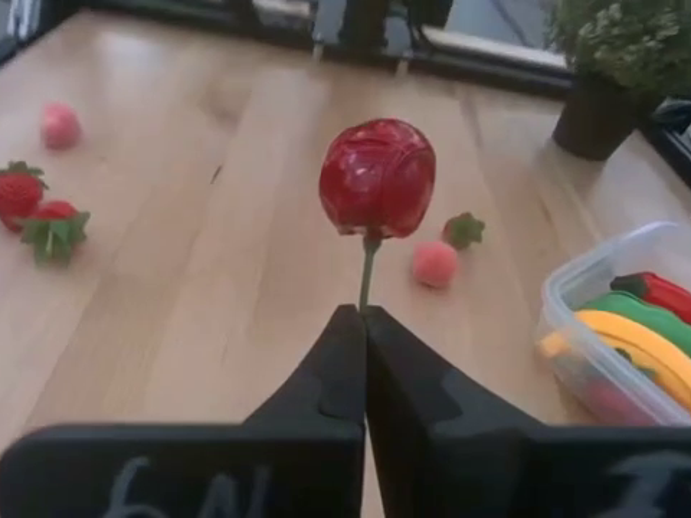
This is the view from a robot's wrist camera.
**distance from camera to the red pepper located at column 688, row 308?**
The depth is 32.3 centimetres.

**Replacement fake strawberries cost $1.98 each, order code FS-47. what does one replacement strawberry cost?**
Each one costs $1.98.

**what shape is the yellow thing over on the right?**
It's long and curved, like a banana.

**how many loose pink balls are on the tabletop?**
two

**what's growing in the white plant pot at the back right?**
a leafy green plant, but the pot is black

